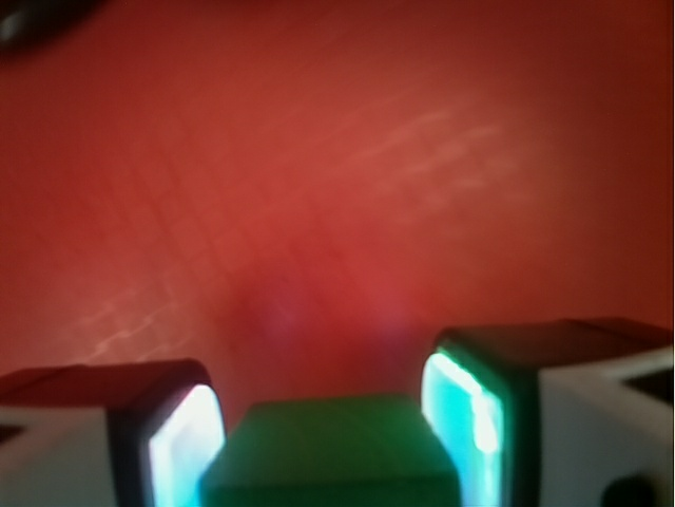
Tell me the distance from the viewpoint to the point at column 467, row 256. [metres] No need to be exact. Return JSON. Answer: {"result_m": 0.10}
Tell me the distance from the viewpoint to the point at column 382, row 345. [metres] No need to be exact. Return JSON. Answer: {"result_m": 0.11}
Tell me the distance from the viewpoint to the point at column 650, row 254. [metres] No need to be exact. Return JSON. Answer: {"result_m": 0.10}
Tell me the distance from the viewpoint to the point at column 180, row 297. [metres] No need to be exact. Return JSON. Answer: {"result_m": 0.11}
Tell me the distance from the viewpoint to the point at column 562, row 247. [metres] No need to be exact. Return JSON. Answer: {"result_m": 0.10}
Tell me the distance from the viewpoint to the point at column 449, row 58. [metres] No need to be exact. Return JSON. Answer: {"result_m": 0.10}
